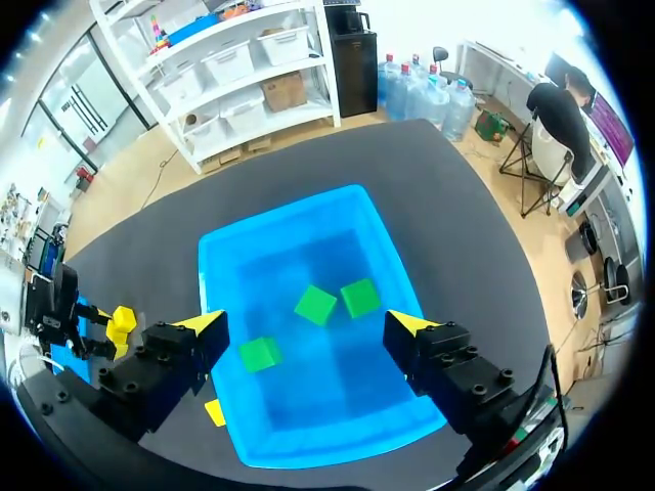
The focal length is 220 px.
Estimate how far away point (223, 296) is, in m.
0.20
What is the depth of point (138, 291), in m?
0.27
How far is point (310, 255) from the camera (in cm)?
24.2
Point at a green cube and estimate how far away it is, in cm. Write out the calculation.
Pixel: (317, 304)
Edge pixels: (301, 297), (330, 313)
Size in the image = √((330 - 301)² + (313 - 297)²) = 33 px
Physical size ≈ 3.0 cm
Distance from the camera = focal length × physical size / size in the image = 220 × 3.0 / 33 = 20.0 cm
